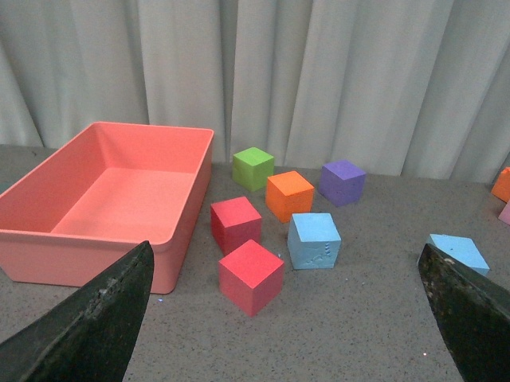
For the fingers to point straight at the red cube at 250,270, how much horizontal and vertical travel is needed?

left 0.6 in and down 7.9 in

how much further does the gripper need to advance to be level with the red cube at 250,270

around 8.2 in

